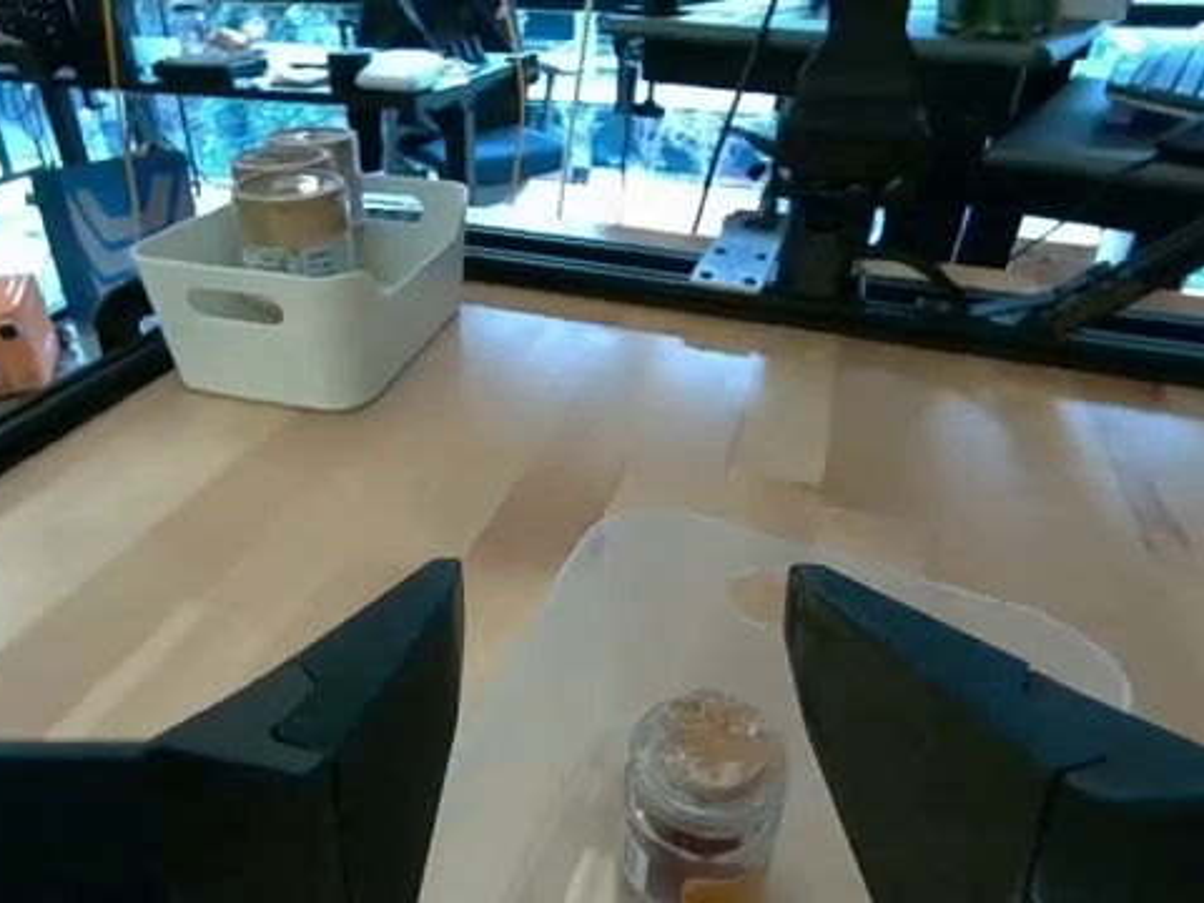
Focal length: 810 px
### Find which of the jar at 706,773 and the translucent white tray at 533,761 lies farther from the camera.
The translucent white tray

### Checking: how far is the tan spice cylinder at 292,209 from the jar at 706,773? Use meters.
0.335 m

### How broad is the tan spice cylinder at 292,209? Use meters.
0.058 m

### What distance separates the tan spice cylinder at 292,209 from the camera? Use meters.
0.406 m

